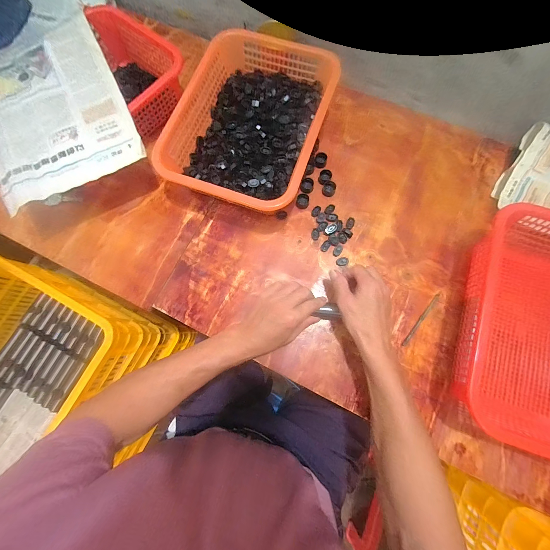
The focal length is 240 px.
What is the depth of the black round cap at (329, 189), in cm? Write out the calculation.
Edges: (329, 180), (329, 197)
True size parallel to the image plane ~ 3.2 cm
Size in pixels = 197 - 180 = 17 px
Depth = focal length * true size / size in pixels = 240 * 3.2 / 17 = 45.2 cm
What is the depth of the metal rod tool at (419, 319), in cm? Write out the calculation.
Edges: (440, 292), (402, 346)
True size parallel to the image plane ~ 11.4 cm
Size in pixels = sqrt((440 - 402)**2 + (346 - 292)**2) = 66 px
Depth = focal length * true size / size in pixels = 240 * 11.4 / 66 = 41.5 cm
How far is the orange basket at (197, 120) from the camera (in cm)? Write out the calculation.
Edges: (277, 38), (218, 198)
True size parallel to the image plane ~ 32.7 cm
Size in pixels = sqrt((277 - 218)**2 + (198 - 38)**2) = 171 px
Depth = focal length * true size / size in pixels = 240 * 32.7 / 171 = 45.9 cm
